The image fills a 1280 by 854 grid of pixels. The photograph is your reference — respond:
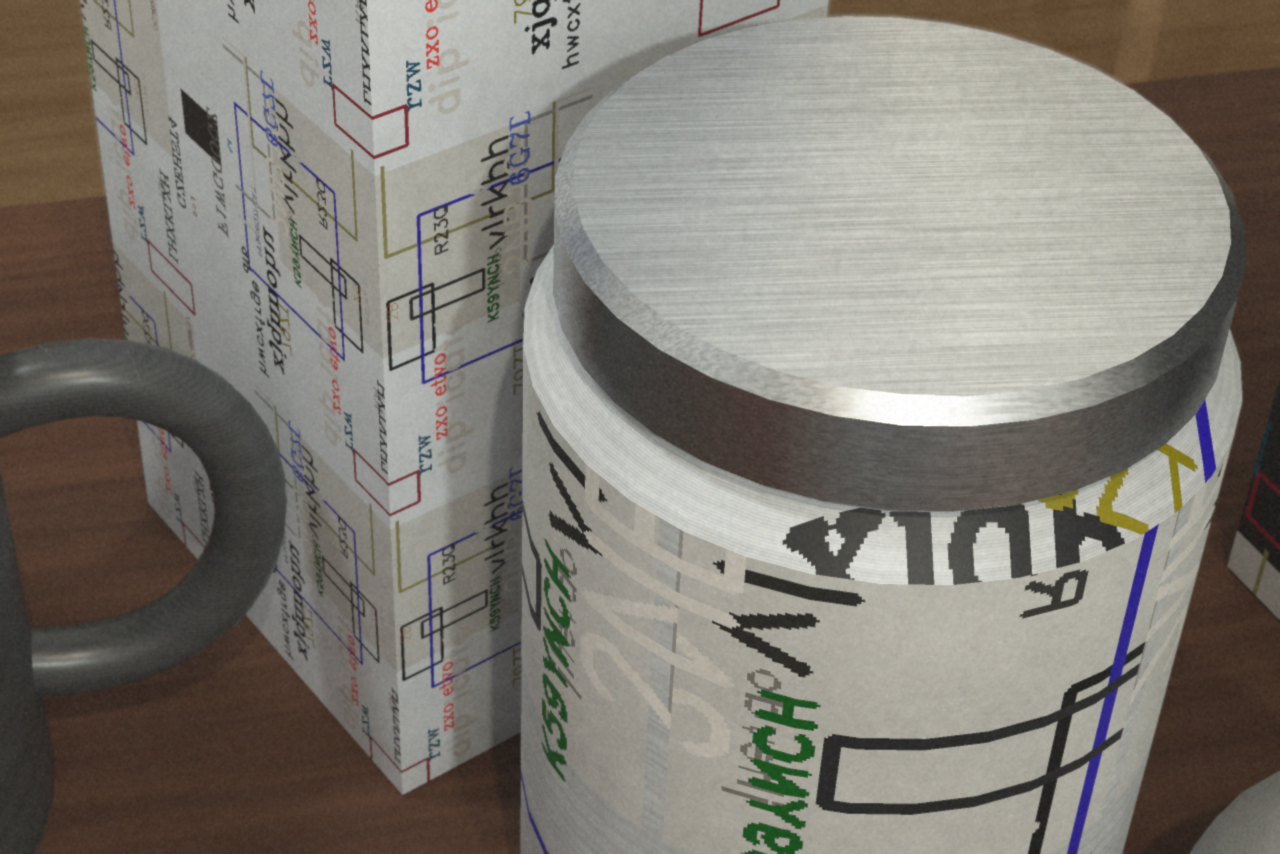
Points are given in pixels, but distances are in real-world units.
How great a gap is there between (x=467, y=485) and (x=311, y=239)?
41mm

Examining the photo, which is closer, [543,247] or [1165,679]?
[1165,679]

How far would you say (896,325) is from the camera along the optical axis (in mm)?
230

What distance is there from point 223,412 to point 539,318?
6.3 cm

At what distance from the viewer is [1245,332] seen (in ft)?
1.411

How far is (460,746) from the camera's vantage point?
0.341 meters

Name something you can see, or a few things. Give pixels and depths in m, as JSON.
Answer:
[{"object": "jar", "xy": [866, 448], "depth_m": 0.224}]

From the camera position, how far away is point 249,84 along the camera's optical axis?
287 mm

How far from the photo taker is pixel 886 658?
238mm

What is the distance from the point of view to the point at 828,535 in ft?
0.761

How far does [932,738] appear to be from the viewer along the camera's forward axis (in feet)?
0.808

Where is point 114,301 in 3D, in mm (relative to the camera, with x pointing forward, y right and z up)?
(425, -95, 23)

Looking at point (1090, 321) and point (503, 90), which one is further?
point (503, 90)

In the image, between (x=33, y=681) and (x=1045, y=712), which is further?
(x=33, y=681)

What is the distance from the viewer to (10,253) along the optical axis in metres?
0.435

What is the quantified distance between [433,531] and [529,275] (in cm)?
3.9

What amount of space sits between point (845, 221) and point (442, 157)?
0.055m

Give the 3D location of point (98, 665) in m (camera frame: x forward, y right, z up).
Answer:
(0.326, -0.075, -0.033)
